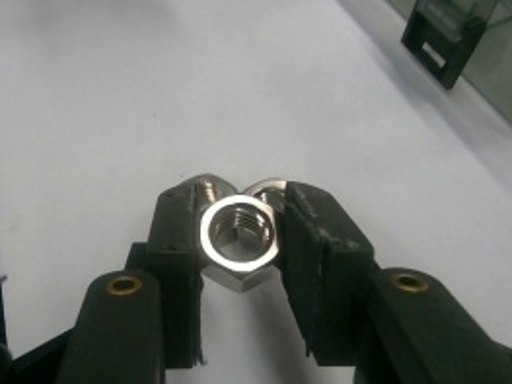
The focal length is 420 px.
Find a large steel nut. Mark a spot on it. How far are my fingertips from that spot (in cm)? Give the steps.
Where the fingertips would meet: at (245, 256), depth: about 11.2 cm
Large steel nut: at (238, 232), depth: about 11.4 cm
Forward = object depth - fingertip depth = 11.4 - 11.2 = 0.2 cm
Right of the fingertips: about -0.2 cm
Down from the fingertips: about -0.6 cm
Straight-line distance = sqrt(forward^2 + right^2 + down^2) = sqrt(0.2^2 + (-0.2)^2 + (-0.6)^2) = 0.7 cm
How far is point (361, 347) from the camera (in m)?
0.076
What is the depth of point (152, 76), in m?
0.177
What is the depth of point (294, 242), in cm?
9.1
